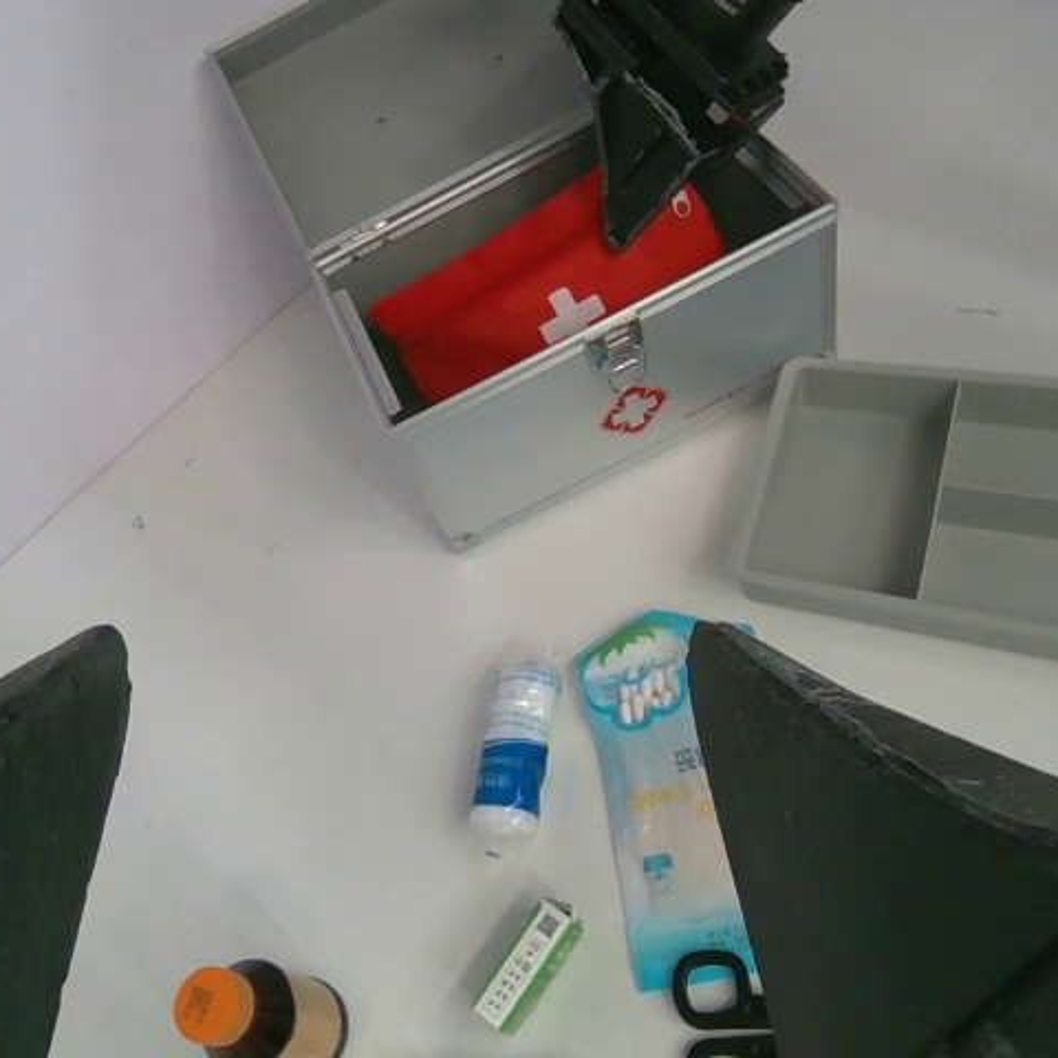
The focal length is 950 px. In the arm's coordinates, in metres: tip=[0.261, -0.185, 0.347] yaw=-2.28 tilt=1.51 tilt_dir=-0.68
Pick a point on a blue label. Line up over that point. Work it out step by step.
Blue label: pixel (514, 759)
Where the gripper would land: (671, 1002)
Error right in the picture ≈ -0.054 m
Error up in the picture ≈ 0.106 m
Picture right, in the arm's axes = (cos(yaw), sin(yaw)) = (cos(-2.28), sin(-2.28)) = (-0.651, -0.759)
Picture up, in the arm's axes = (-sin(yaw), cos(yaw)) = (0.759, -0.651)
Move = error right × picture right + error up × picture up = -0.054 × (-0.651, -0.759) + 0.106 × (0.759, -0.651) = (0.116, -0.028) m
Target = tip + move = (0.261, -0.185) + (0.116, -0.028) = (0.377, -0.213) m
Length of the move = √(0.116² + (-0.028)²) = 0.119 m
Lined up to begin with (within 0.02 m)? 0.119 ≥ 0.02, so no
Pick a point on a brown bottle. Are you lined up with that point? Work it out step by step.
Brown bottle: pixel (254, 1012)
Where the gripper would land: (671, 1002)
Error right in the picture ≈ -0.158 m
Error up in the picture ≈ -0.006 m
Picture right, in the arm's axes = (cos(yaw), sin(yaw)) = (cos(-2.28), sin(-2.28)) = (-0.651, -0.759)
Picture up, in the arm's axes = (-sin(yaw), cos(yaw)) = (0.759, -0.651)
Move = error right × picture right + error up × picture up = -0.158 × (-0.651, -0.759) + (-0.006) × (0.759, -0.651) = (0.098, 0.124) m
Target = tip + move = (0.261, -0.185) + (0.098, 0.124) = (0.359, -0.061) m
Length of the move = √(0.098² + 0.124²) = 0.158 m
Lined up (within 0.02 m)? 0.158 ≥ 0.02, so no
